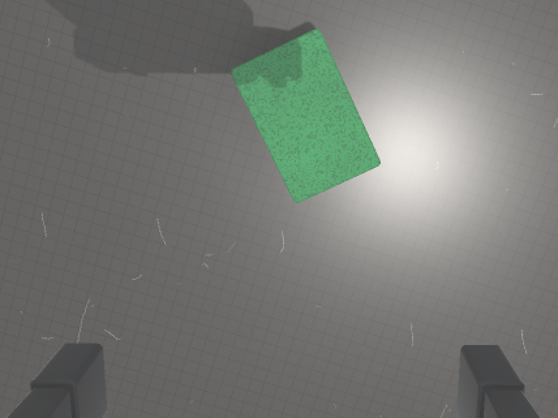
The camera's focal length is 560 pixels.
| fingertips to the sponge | 290 millimeters |
